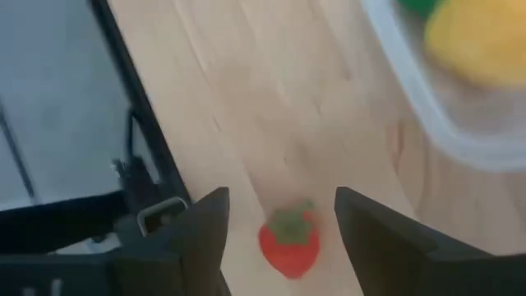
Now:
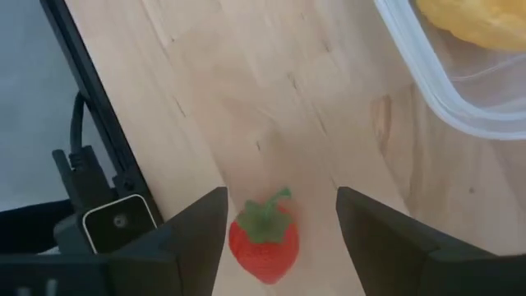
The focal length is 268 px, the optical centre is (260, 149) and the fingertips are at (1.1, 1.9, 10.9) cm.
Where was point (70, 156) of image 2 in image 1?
[124, 164]
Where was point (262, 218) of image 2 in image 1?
[288, 223]
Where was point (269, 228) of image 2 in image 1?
[293, 233]
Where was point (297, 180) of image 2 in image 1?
[319, 191]
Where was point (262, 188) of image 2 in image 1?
[288, 197]
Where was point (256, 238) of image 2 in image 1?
[282, 241]
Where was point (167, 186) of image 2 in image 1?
[203, 188]
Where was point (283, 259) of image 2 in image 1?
[305, 259]
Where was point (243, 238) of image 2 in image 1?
[272, 240]
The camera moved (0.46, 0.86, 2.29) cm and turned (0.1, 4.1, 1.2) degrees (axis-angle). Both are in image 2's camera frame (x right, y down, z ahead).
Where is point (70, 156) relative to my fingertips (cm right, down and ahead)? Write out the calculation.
Match in image 1: (124, 164)
Lens distortion: small
Without the rotation = (124, 164) rotated by (-0.1, -4.1, -1.2) degrees = (99, 168)
Parallax in x = 99 − 70 = 29 px
Pixels from centre = 99 − 260 = -161 px
Depth = (focal length × move right − pixels from centre × move ahead) ÷ parallax = (268 × 0.46 − (-161) × 2.29) ÷ 29 = (123.28 − (-368.69)) ÷ 29 = 491.97 ÷ 29 = 17.0 cm
Right of the camera ≈ -12.2 cm
Down from the camera ≈ 0.5 cm
From the fingertips = (right, down, depth) − fingertips = (-12.2, 0.5, 17.0) − (1.1, 1.9, 10.9) = (-13.3, -1.4, 6.1) cm
Between the fingers? no
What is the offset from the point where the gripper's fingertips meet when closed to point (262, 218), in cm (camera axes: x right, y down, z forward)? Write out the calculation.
Match in image 1: (288, 223)
Lens distortion: small
Without the rotation = (288, 223) rotated by (-0.1, -4.1, -1.2) degrees = (270, 223)
Parallax in x = 270 − 262 = 8 px, too small to triangulate
Estimated depth ≈ 14.6 cm
Right of the camera = (x − centre x) × depth ÷ focal length = (262 − 260) × 14.6 ÷ 268 = 0.1 cm
Down from the camera = (y − centre y) × depth ÷ focal length = (218 − 149) × 14.6 ÷ 268 = 3.8 cm
From the fingertips = (right, down, depth) − fingertips = (0.1, 3.8, 14.6) − (1.1, 1.9, 10.9) = (-1.0, 1.9, 3.7) cm
Between the fingers? no
